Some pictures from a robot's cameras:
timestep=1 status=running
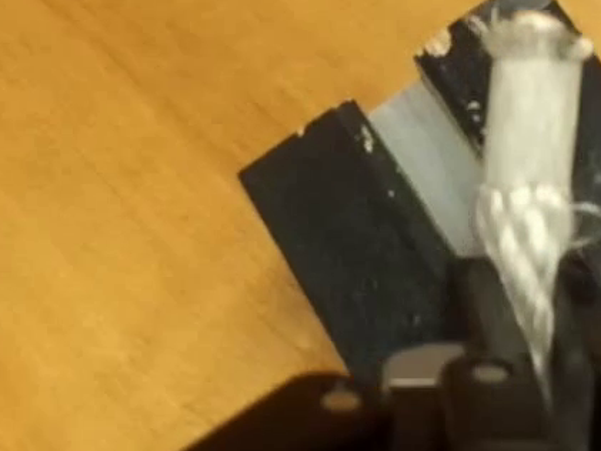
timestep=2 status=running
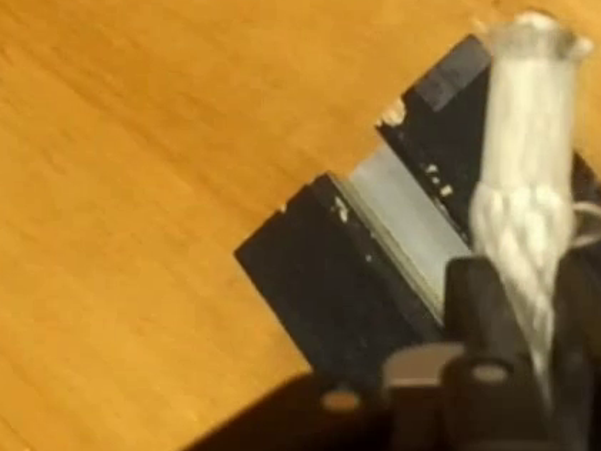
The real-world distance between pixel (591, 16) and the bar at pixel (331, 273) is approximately 0.100m.
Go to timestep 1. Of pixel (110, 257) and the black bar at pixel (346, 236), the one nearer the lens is the black bar at pixel (346, 236).
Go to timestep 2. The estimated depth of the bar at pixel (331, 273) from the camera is 0.208m.
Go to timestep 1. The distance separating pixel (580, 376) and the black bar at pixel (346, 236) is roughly 0.058m.
